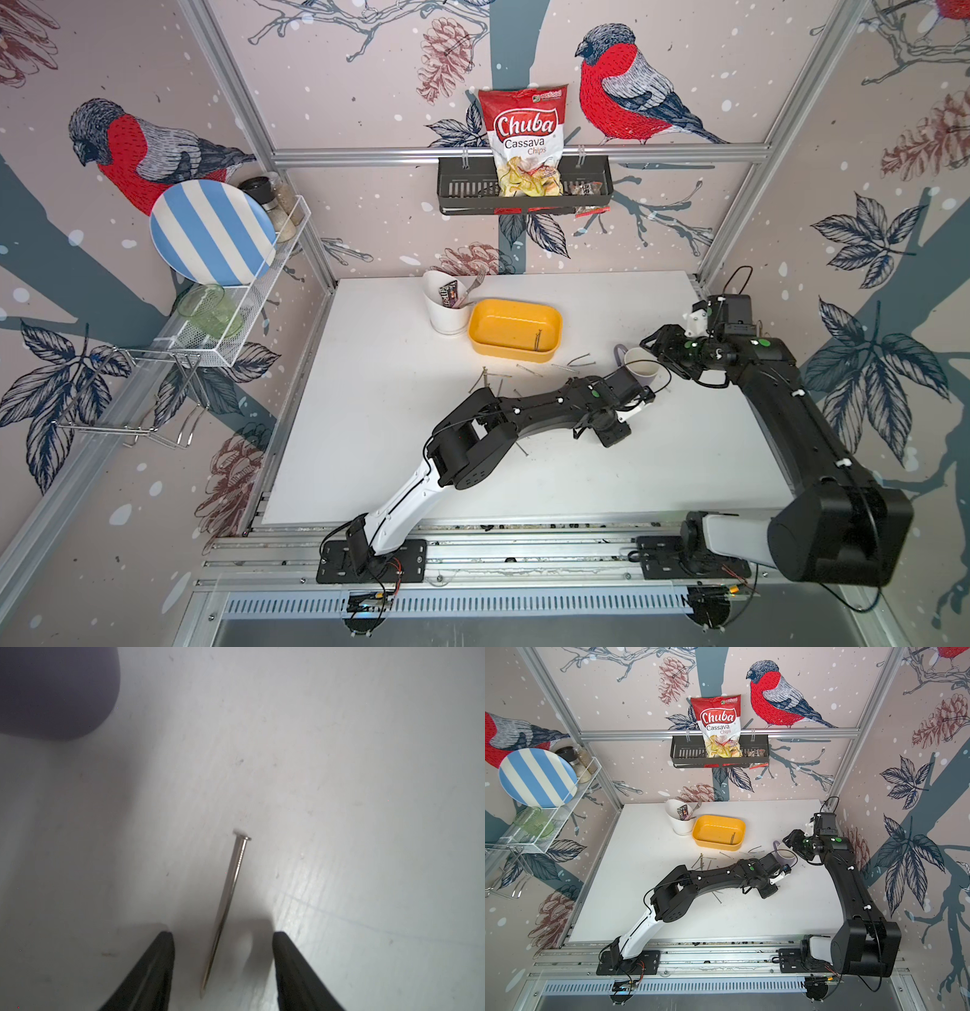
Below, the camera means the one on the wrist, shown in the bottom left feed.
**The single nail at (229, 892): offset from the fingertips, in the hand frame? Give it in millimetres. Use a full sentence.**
Your fingertips get to the single nail at (229, 892) if you move the hand 1 mm to the right, 16 mm up and 12 mm forward.

